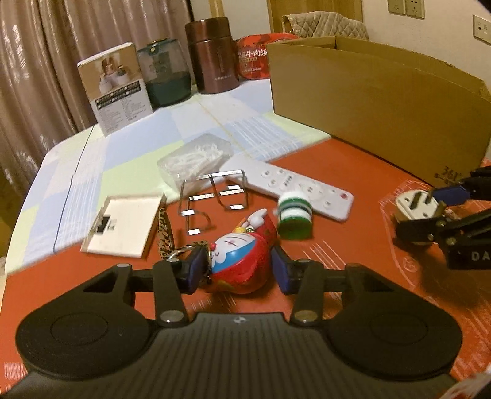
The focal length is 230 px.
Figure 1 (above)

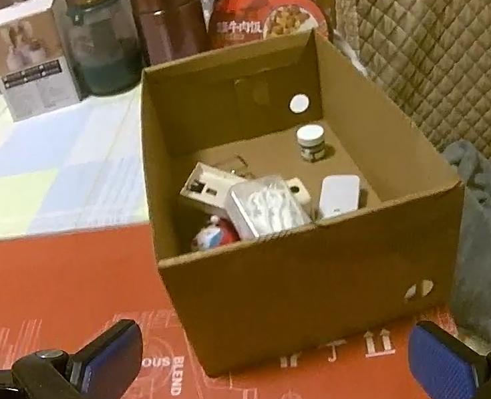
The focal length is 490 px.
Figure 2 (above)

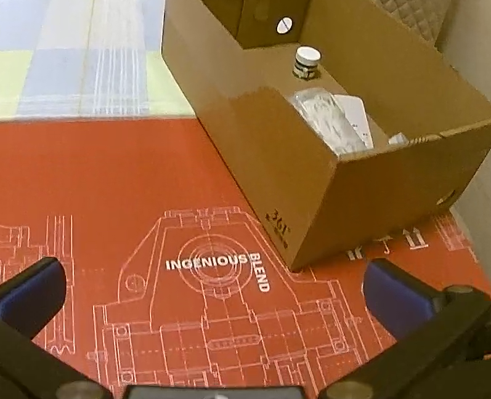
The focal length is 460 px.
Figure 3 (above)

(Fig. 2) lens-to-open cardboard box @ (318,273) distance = 334 millimeters
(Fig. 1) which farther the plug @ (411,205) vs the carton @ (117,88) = the carton
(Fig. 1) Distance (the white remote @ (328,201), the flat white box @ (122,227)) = 221 millimeters
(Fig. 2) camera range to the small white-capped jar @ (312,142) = 566 millimeters
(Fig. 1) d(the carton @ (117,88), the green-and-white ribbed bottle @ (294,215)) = 461 millimeters
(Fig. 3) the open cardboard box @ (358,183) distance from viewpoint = 318 millimeters
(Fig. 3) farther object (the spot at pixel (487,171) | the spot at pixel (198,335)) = the spot at pixel (487,171)
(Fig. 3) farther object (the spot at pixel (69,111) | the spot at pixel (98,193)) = the spot at pixel (69,111)
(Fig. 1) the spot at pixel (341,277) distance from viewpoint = 89 millimeters
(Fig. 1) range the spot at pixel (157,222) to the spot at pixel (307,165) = 189 millimeters
